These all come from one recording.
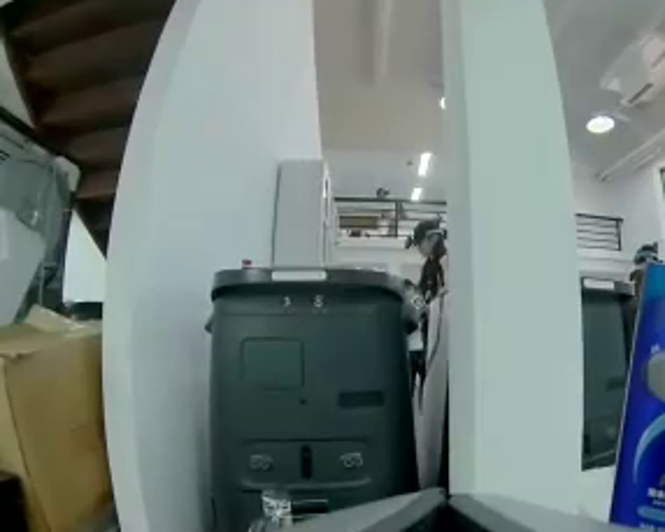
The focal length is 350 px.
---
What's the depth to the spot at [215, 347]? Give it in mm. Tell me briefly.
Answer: It's about 936 millimetres away.
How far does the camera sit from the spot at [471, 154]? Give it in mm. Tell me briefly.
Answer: 606 millimetres, roughly.
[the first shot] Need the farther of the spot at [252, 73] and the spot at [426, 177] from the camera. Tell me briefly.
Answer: The spot at [426, 177] is the farther one.
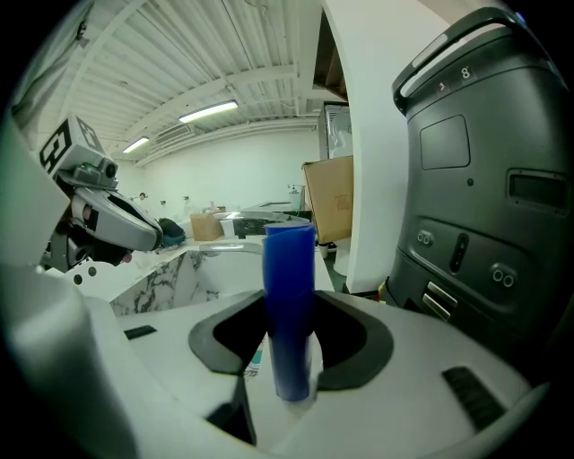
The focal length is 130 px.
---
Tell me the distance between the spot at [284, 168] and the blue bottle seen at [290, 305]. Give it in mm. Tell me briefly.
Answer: I get 3492 millimetres.
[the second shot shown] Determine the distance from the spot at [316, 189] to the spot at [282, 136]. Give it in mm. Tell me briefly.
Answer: My estimate is 3133 millimetres.
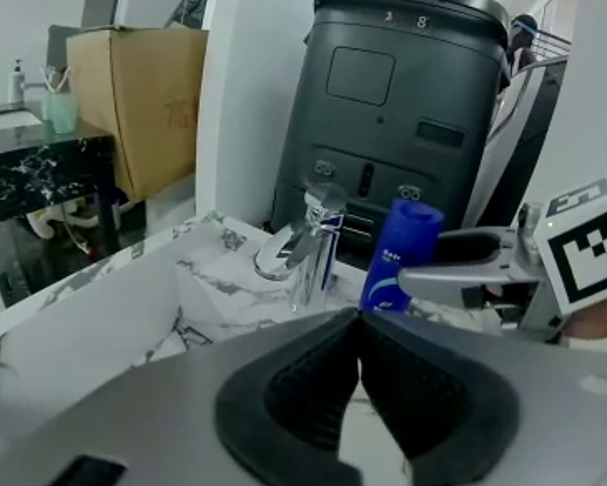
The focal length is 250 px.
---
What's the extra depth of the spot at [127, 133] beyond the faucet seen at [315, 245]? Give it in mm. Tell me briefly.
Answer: The gap is 308 millimetres.
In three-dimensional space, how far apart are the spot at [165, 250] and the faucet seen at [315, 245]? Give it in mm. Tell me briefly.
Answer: Around 225 millimetres, point to point.
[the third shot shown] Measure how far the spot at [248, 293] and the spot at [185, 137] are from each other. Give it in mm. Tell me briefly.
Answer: Around 595 millimetres.
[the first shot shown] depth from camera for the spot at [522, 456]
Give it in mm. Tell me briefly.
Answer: Estimated at 478 millimetres.
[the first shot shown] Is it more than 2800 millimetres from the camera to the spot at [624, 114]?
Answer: yes
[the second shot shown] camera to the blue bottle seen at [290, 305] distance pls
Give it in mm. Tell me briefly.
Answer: Roughly 69 millimetres.
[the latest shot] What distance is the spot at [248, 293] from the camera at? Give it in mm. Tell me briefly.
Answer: 353 millimetres, roughly.
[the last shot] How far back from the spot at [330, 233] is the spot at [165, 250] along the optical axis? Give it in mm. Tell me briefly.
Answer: Something like 84 millimetres.
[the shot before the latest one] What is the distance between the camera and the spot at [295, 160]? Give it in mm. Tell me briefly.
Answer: The depth is 3192 millimetres.
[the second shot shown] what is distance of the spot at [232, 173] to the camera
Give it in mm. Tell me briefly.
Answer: 3294 millimetres or so.
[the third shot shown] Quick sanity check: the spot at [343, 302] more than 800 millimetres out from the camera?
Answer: no
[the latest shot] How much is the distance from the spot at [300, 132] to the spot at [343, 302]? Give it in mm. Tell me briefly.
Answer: 474 millimetres or so.
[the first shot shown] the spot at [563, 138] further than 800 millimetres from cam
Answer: no
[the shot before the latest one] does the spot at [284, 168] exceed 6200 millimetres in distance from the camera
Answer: no
